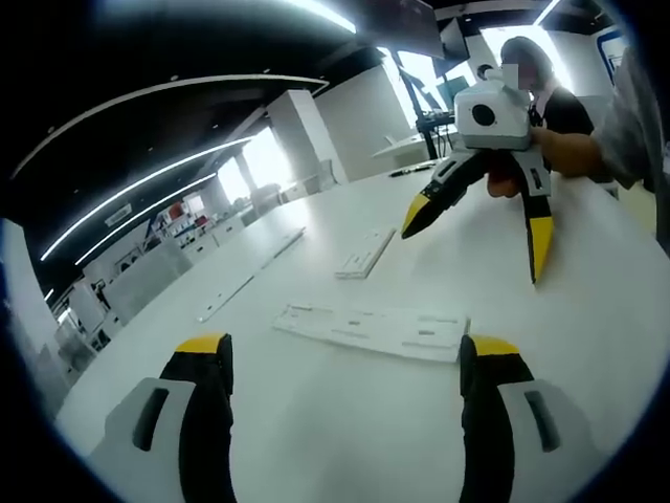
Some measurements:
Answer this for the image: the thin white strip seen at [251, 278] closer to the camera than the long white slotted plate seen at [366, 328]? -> nope
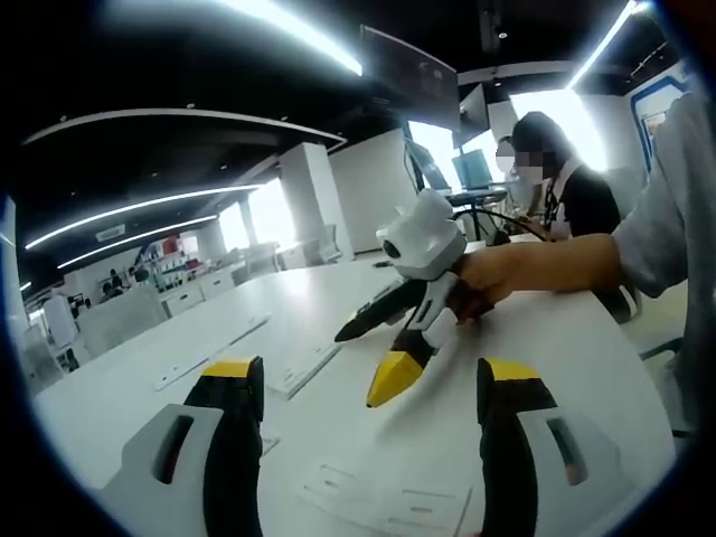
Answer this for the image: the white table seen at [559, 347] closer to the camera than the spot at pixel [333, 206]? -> yep
